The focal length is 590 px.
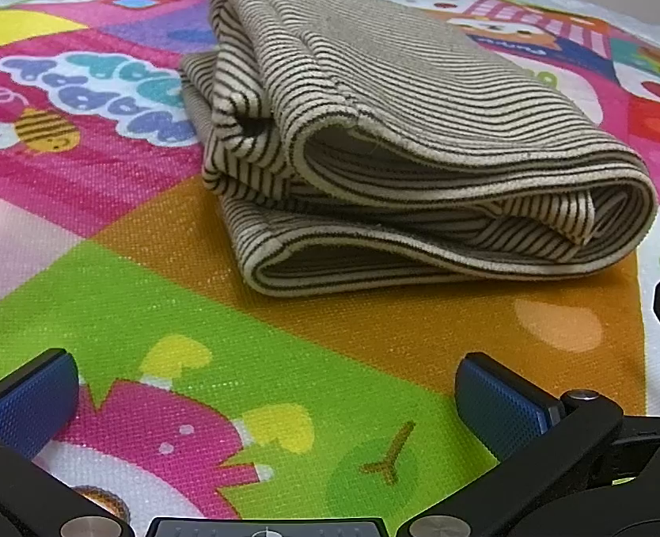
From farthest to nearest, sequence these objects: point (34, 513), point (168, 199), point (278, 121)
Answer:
point (168, 199), point (278, 121), point (34, 513)

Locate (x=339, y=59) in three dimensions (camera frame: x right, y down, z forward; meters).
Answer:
(0.004, -0.064, 0.174)

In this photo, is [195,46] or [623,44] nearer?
[195,46]

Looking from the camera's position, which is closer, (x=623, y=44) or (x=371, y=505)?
(x=371, y=505)

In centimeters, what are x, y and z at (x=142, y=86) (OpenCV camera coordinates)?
(-10.8, -10.5, 31.8)

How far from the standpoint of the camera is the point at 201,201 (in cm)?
22.3

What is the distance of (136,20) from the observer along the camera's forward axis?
425 mm

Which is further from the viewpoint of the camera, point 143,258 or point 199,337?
point 143,258

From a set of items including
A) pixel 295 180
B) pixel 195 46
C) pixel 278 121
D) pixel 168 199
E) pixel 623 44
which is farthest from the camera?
pixel 623 44

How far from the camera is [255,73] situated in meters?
0.17

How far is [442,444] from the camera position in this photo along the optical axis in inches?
5.74

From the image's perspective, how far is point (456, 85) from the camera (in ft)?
0.71

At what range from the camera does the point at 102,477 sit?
124 mm

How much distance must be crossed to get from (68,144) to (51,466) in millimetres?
171

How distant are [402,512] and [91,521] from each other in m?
0.08

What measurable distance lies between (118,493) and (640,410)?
0.15 m

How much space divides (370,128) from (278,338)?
0.07 metres

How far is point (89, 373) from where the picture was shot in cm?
15.0

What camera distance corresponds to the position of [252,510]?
123 mm

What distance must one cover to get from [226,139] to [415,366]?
0.280 ft

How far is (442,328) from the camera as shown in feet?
0.60

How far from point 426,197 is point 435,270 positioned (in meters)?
0.03

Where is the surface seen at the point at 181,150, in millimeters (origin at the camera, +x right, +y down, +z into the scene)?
(-66, -53, 257)
